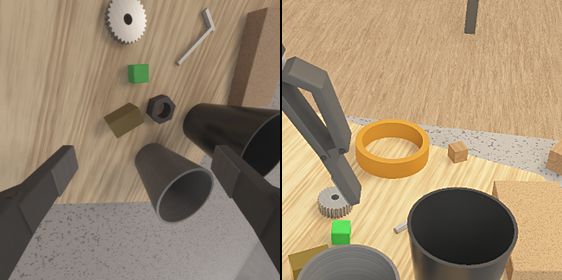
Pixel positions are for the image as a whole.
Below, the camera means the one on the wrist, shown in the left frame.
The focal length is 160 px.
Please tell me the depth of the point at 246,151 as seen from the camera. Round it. 22 cm
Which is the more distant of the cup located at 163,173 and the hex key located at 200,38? the hex key
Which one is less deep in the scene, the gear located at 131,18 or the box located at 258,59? the gear
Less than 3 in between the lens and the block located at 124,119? no
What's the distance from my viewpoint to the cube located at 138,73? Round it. 17 cm
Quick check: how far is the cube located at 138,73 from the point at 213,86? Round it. 14 cm
